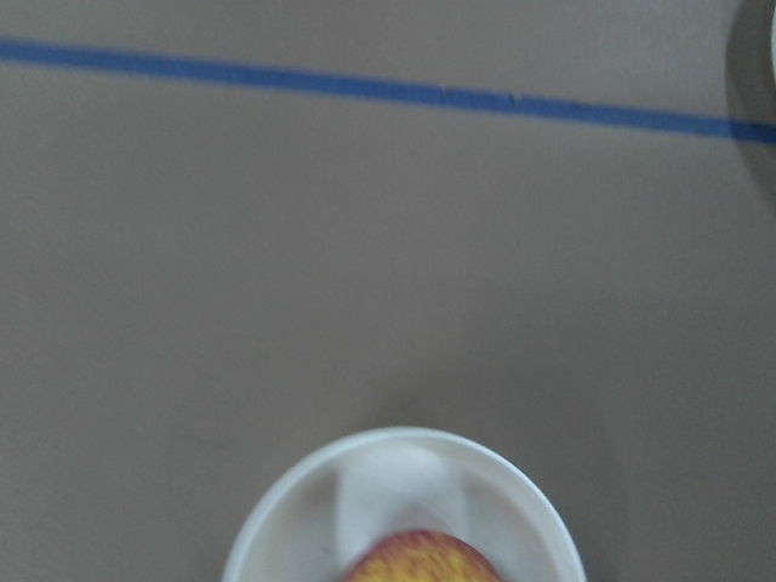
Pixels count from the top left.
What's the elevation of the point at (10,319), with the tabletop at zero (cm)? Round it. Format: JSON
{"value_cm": 0}

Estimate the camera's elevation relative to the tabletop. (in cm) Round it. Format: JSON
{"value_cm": 23}

